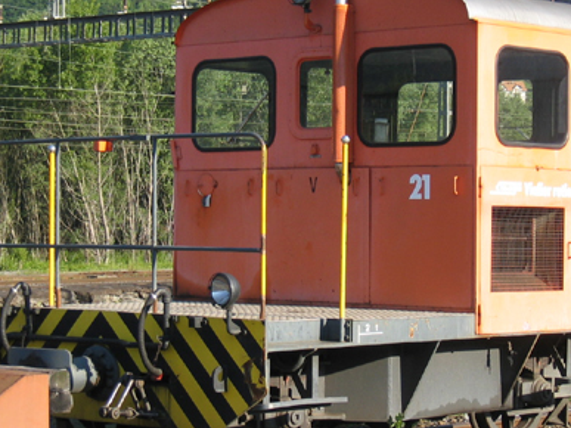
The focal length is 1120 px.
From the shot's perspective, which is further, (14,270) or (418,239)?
(14,270)

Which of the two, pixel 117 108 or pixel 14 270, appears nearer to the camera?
pixel 14 270

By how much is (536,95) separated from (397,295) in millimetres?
1669

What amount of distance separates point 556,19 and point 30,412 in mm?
4316

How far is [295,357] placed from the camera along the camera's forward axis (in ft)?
21.7

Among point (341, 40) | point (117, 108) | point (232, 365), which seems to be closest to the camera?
point (232, 365)

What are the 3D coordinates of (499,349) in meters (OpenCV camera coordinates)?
(1.48, 0.93, 7.71)

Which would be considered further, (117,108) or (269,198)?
(117,108)

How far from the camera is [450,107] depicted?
7.24 metres

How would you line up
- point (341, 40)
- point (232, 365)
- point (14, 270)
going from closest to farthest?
1. point (232, 365)
2. point (341, 40)
3. point (14, 270)

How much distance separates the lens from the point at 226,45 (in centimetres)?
830

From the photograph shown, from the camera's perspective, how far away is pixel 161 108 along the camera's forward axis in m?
43.9

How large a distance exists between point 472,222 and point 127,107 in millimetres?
38569

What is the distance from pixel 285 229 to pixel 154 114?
1419 inches

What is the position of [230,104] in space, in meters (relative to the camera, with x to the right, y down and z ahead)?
(-0.40, -0.81, 8.28)

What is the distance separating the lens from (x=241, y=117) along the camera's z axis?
8.20 m

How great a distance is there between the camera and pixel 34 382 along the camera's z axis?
6204 mm

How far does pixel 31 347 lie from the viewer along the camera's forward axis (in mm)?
7256

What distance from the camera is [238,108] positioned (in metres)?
8.26

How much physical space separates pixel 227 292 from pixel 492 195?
6.62 feet

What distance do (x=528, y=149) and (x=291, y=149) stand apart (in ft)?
5.40

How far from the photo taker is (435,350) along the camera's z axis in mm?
7148

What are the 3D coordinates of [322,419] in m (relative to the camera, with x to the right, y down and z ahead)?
(0.23, 1.28, 6.99)
